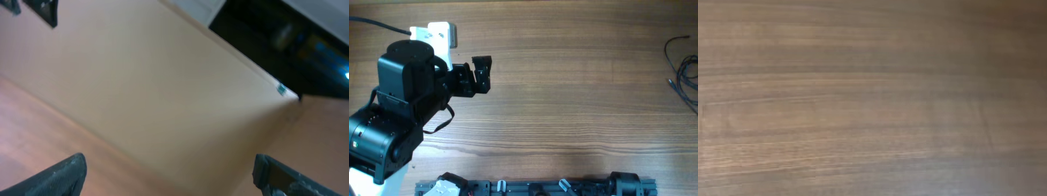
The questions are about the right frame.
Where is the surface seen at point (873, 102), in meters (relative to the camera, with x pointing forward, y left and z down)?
(0.625, 0.000, 0.006)

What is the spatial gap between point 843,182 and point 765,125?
0.142 metres

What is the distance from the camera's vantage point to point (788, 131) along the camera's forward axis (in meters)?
0.546

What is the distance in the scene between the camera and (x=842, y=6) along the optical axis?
2.253 ft

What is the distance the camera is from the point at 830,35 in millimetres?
648

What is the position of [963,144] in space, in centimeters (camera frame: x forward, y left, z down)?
(65.9, -14.9, 7.7)

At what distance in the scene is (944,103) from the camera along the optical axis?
68.2cm

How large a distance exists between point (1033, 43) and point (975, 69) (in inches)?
7.37

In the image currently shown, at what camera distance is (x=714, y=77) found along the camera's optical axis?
0.533m

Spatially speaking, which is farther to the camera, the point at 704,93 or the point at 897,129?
the point at 897,129

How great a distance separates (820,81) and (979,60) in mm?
332

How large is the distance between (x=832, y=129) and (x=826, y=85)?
0.075 metres

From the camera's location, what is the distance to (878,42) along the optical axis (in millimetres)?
683

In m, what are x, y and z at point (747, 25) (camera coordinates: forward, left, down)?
(0.592, 0.206, -0.119)

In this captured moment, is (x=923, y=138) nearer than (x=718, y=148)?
No

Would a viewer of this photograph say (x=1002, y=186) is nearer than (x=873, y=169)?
No

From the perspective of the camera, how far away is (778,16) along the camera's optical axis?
0.623 metres

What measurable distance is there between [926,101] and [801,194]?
0.276 metres

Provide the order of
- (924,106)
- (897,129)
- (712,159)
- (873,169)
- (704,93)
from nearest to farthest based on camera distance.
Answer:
(712,159), (704,93), (873,169), (897,129), (924,106)

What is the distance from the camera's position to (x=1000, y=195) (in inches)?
25.41

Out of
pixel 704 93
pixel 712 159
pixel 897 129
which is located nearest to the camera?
pixel 712 159

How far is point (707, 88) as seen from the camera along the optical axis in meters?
0.524

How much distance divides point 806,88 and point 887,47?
180 mm
